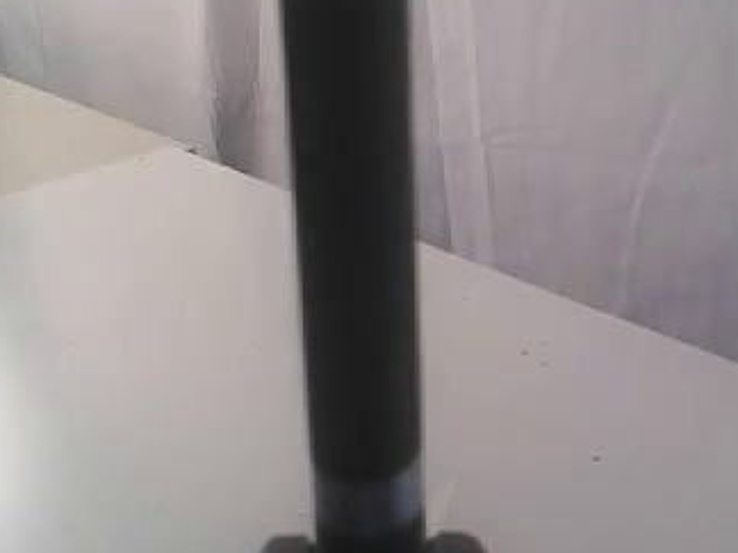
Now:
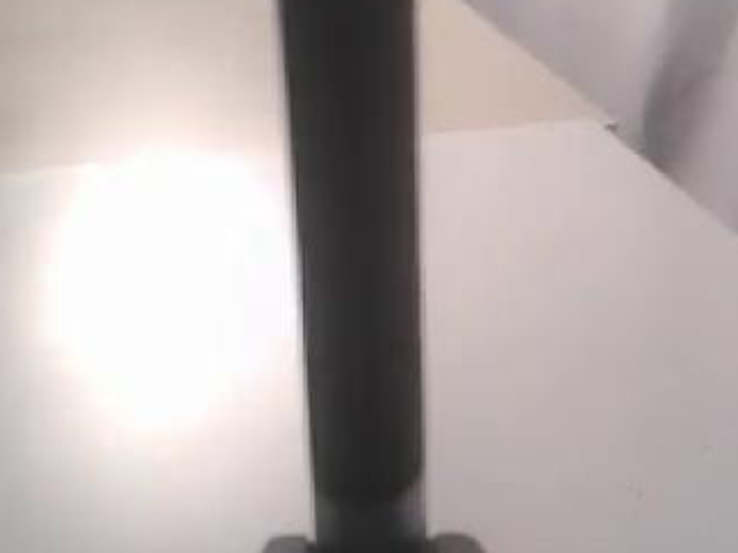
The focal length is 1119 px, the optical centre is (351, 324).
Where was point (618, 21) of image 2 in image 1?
[173, 75]
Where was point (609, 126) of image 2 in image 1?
[189, 150]
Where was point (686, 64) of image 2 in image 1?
[234, 93]
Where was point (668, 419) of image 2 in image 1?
[275, 315]
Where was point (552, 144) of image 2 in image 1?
[145, 174]
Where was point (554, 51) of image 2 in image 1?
[130, 115]
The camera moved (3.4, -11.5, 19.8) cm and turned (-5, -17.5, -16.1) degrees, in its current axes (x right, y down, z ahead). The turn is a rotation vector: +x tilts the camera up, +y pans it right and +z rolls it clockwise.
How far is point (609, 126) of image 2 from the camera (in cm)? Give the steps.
In image 1: (189, 150)
Lens distortion: small
Corrected for the turn = (189, 150) rotated by (5, 17.5, 16.1) degrees = (600, 56)
Parallax in y = 56 - 126 = -70 px
Pixels from centre = 56 - 324 = -268 px
Depth = (focal length · move down - pixels from centre · move ahead) / parallax = (1119 · (-11.5) - (-268) · 19.8) / (-70) = (-12868.5 - (-5306.4)) / (-70) = -7562.1 / (-70) = 108.0 cm
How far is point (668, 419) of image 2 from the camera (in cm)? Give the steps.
In image 1: (275, 315)
Lens distortion: small
Corrected for the turn = (275, 315) rotated by (5, 17.5, 16.1) degrees = (638, 244)
Parallax in y = 244 - 419 = -175 px
Pixels from centre = 244 - 324 = -80 px
Depth = (focal length · move down - pixels from centre · move ahead) / parallax = (1119 · (-11.5) - (-80) · 19.8) / (-175) = (-12868.5 - (-1584)) / (-175) = -11284.5 / (-175) = 64.5 cm
